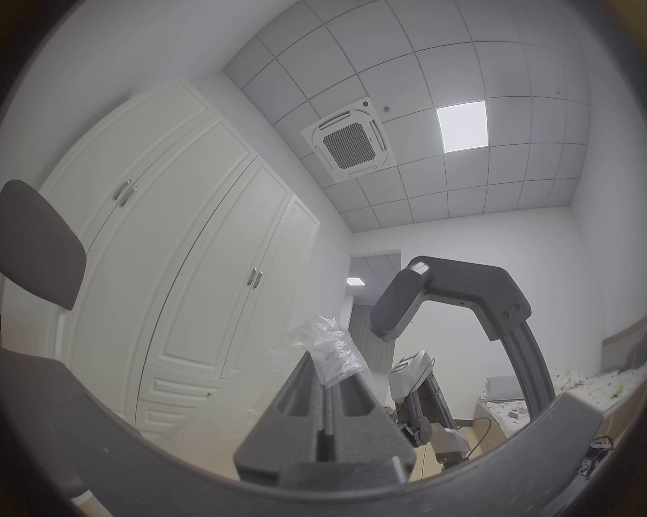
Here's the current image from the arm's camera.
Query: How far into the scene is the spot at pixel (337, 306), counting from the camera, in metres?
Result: 2.791 metres
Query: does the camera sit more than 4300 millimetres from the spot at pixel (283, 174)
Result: no
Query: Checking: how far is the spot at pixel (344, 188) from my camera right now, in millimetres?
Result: 2557 millimetres
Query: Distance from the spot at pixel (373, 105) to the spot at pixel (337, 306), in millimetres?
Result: 2752 millimetres
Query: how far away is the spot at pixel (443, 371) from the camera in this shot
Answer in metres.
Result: 1.606 metres
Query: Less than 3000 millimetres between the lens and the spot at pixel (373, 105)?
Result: yes
